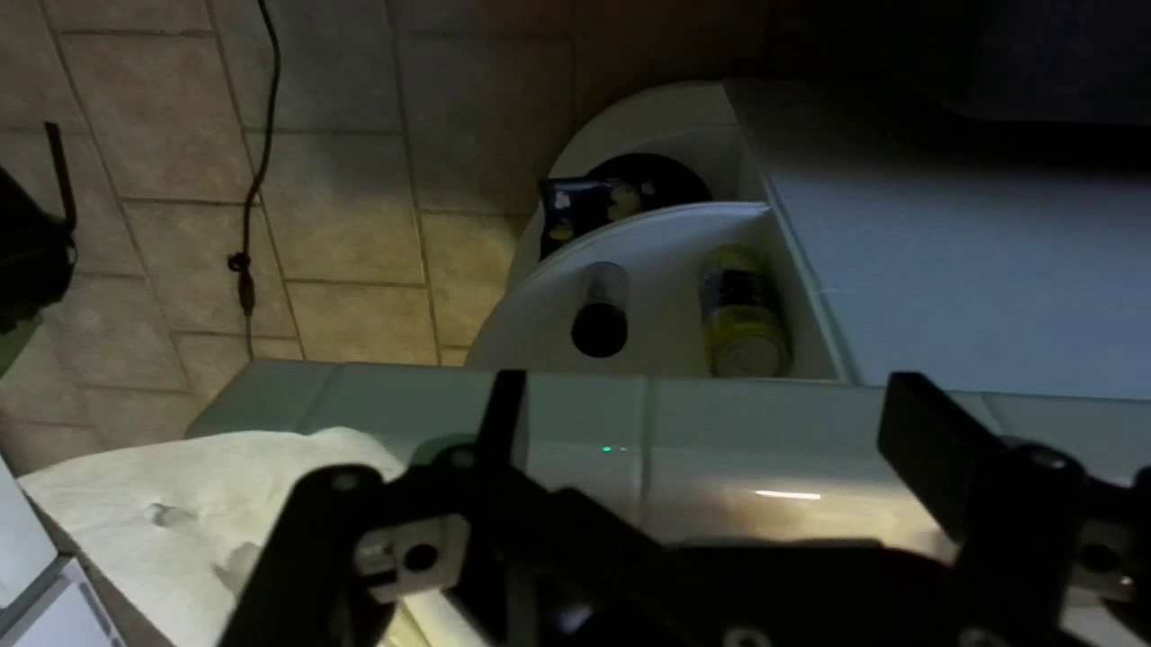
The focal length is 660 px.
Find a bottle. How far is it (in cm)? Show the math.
Pixel: (749, 349)
Opposite edges: (703, 318), (779, 306)
Size in the image = √((779 - 703)² + (318 - 306)²) = 77 px
True size ≈ 5.5 cm
Distance = focal length × true size / size in the image = 660 × 5.5 / 77 = 47.1 cm
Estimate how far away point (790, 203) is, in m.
0.546
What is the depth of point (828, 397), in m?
0.307
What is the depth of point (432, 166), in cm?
119.7
